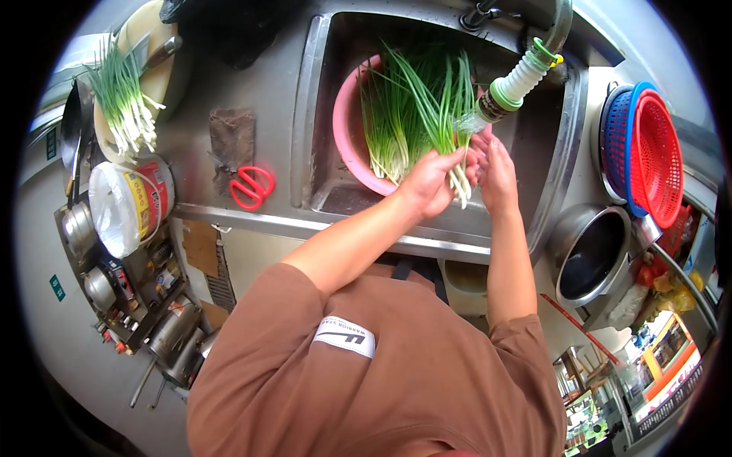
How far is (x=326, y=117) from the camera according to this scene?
48.5 cm

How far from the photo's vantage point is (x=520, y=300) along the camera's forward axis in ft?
1.080

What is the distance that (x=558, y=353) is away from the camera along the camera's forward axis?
6.121ft

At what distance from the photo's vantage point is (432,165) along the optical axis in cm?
31.8

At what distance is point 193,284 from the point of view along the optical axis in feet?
5.434

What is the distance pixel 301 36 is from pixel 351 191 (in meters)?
0.399

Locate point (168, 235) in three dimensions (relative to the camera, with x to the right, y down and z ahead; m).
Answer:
(-1.624, 0.003, 1.334)

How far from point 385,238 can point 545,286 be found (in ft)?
1.743

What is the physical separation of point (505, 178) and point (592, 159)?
36.1 cm

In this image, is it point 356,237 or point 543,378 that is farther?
point 356,237

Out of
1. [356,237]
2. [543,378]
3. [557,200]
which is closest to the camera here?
[543,378]

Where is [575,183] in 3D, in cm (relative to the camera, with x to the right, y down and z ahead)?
(51.5, -13.0, 42.5)

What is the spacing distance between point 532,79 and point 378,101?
361mm

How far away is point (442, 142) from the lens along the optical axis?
1.079ft

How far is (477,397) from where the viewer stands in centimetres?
17.7

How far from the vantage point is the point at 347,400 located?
0.160m

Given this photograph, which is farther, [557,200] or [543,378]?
[557,200]

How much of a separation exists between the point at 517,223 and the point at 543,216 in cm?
20.1

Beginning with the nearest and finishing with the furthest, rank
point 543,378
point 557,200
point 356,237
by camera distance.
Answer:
1. point 543,378
2. point 356,237
3. point 557,200

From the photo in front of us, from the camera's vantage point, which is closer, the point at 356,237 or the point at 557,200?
the point at 356,237

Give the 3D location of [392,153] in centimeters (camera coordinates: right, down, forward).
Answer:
(4.5, -19.0, 52.4)

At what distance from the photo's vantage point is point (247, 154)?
389 millimetres

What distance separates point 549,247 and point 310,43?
691 millimetres
